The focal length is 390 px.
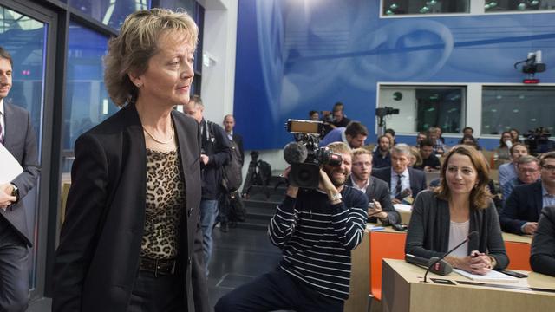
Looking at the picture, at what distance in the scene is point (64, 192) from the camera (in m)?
3.08

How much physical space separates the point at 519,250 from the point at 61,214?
3.27m

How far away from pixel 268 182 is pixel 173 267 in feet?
22.4

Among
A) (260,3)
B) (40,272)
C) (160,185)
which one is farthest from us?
(260,3)

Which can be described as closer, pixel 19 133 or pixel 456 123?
pixel 19 133

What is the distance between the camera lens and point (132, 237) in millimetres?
980

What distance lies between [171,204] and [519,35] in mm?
10920

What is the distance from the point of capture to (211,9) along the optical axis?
6305mm

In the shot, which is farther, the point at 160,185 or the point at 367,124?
the point at 367,124

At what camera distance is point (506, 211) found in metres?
3.08

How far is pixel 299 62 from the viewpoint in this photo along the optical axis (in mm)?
10508

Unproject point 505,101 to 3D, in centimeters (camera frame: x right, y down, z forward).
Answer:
(572, -136, 982)

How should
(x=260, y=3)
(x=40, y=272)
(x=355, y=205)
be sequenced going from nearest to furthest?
(x=355, y=205), (x=40, y=272), (x=260, y=3)

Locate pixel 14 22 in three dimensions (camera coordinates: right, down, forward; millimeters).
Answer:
(-1823, -928, 2709)

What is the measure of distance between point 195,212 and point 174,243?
102 mm

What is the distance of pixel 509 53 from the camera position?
9.55 m

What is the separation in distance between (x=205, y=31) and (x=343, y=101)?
503 cm

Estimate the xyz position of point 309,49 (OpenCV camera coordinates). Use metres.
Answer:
(0.85, -2.84, 10.45)

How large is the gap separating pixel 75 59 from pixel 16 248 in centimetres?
197

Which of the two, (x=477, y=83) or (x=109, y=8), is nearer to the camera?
(x=109, y=8)

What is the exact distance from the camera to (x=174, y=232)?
1095mm

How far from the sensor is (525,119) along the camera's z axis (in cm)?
980

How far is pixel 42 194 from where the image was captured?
2.95 metres
